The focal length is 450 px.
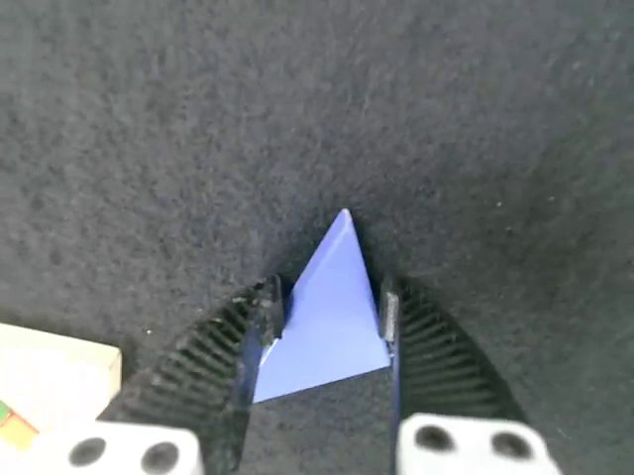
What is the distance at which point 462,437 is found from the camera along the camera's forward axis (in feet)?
0.249

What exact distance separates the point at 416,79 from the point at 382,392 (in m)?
0.090

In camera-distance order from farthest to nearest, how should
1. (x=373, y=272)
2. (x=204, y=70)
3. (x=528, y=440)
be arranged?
(x=373, y=272)
(x=204, y=70)
(x=528, y=440)

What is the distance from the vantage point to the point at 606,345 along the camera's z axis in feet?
0.409

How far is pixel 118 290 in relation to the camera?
0.121 metres

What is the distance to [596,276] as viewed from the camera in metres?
0.115

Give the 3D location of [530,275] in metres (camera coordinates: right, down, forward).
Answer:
(0.056, 0.012, 0.115)

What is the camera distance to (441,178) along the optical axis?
10.4 cm

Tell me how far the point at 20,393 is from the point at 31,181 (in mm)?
69

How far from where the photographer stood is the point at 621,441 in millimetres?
142

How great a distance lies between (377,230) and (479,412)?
0.151ft

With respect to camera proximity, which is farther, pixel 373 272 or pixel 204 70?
pixel 373 272

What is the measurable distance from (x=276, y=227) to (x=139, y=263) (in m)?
0.038

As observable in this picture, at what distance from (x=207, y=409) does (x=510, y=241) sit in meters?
0.079

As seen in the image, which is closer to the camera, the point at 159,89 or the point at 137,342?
the point at 159,89

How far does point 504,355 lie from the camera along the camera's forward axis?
0.127m

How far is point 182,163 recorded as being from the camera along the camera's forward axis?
10.4cm

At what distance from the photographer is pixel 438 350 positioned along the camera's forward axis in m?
0.096

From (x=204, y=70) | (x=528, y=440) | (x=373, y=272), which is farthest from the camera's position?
(x=373, y=272)

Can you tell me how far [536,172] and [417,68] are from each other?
0.121 feet

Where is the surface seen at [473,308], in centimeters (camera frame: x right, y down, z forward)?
(4.3, 2.1, 12.0)

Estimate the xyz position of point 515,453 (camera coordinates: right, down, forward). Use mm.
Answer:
(33, 36, 73)

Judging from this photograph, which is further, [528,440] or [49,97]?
[49,97]
